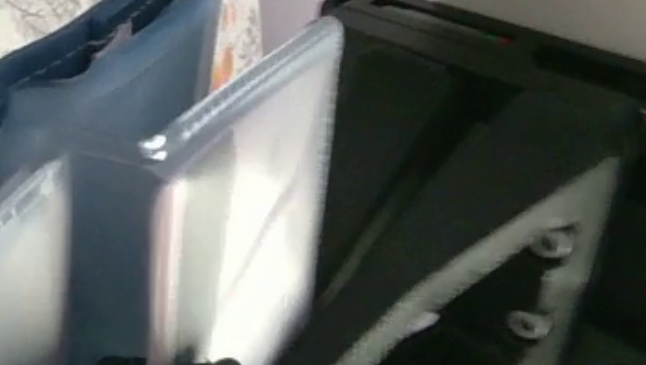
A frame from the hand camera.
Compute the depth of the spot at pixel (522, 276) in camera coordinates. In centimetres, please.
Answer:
16.3 cm
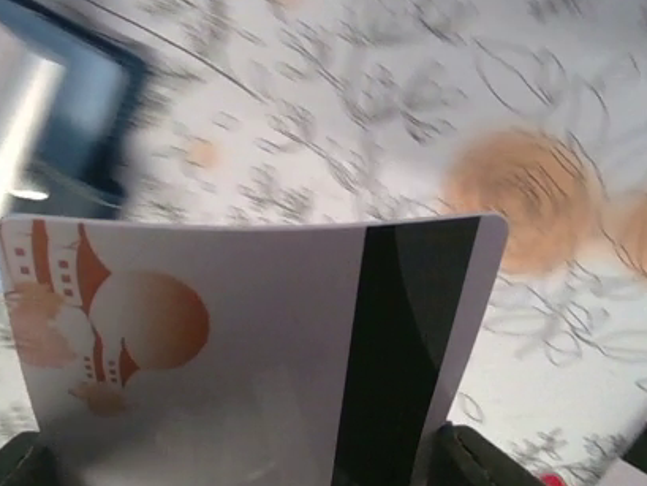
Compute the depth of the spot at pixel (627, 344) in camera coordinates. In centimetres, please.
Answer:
19.2 cm
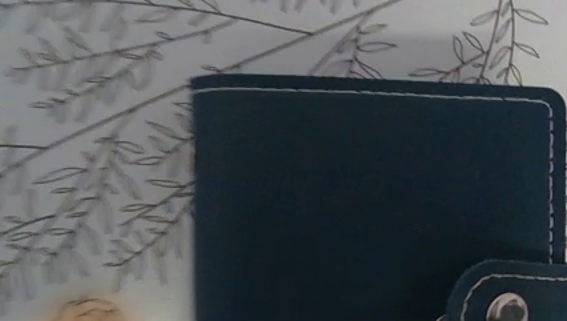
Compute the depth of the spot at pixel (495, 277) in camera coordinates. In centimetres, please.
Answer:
10.6 cm
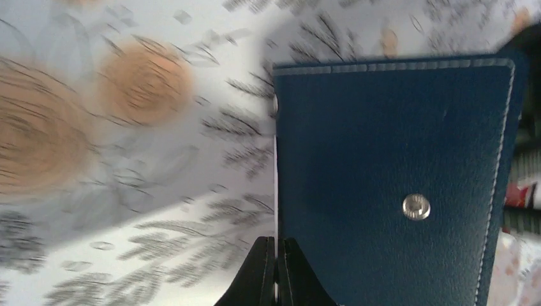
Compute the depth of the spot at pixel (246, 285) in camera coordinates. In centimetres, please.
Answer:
6.1 cm
